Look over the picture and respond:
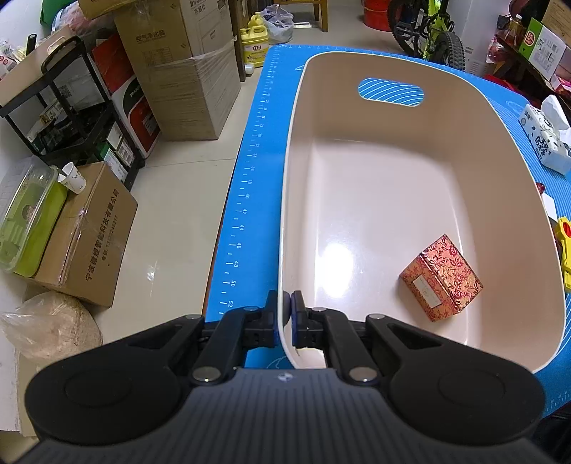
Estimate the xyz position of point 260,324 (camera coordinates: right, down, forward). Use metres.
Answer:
(-0.010, 0.036, 0.101)

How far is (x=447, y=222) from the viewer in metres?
0.267

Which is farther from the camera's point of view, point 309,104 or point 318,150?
point 318,150

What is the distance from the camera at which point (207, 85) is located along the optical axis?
80.1 cm

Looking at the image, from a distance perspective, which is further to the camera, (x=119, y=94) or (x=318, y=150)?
(x=119, y=94)

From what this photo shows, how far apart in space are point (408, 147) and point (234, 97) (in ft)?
3.306

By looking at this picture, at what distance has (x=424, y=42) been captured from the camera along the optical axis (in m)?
0.752

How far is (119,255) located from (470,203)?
35.68 inches

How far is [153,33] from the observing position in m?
0.558

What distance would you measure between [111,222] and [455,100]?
0.886 meters

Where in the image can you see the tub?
(285, 221)

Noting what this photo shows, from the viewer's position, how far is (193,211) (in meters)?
0.845

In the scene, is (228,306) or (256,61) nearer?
(228,306)

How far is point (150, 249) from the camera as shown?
78.3 cm

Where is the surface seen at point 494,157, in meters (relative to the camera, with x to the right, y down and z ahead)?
(0.215, -0.079, 0.205)

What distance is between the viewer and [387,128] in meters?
0.308

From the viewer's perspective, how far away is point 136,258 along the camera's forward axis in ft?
2.525

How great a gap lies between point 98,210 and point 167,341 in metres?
0.768
